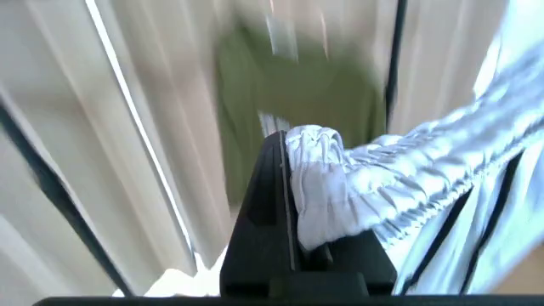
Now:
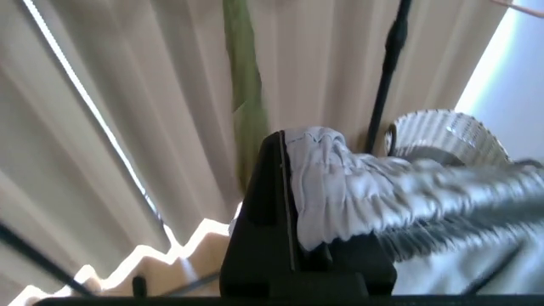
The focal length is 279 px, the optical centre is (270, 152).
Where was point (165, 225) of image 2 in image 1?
[195, 254]
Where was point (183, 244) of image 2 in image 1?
[209, 268]
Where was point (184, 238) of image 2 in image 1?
[211, 265]
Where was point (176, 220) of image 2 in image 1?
[205, 246]
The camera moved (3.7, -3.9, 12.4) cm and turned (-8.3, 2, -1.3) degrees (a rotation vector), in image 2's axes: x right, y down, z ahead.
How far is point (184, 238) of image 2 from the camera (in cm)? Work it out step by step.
Match in image 1: (211, 265)
Lens distortion: small
With the camera's turn undone = (211, 265) rotated by (8.3, -2, 1.3) degrees = (202, 220)
Disparity in x = 202 − 184 = 18 px
Pixels from centre = 202 − 270 = -68 px
Depth = (focal length × move right − pixels from centre × move ahead) ÷ disparity = (279 × 3.7 − (-68) × 12.4) ÷ 18 = (1032.3 − (-843.2)) ÷ 18 = 1875.5 ÷ 18 = 104.2 cm
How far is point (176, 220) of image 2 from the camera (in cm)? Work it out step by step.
Match in image 1: (205, 246)
Lens distortion: small
With the camera's turn undone = (205, 246) rotated by (8.3, -2, 1.3) degrees = (196, 202)
Disparity in x = 196 − 176 = 20 px
Pixels from centre = 196 − 270 = -74 px
Depth = (focal length × move right − pixels from centre × move ahead) ÷ disparity = (279 × 3.7 − (-74) × 12.4) ÷ 20 = (1032.3 − (-917.6)) ÷ 20 = 1949.9 ÷ 20 = 97.5 cm
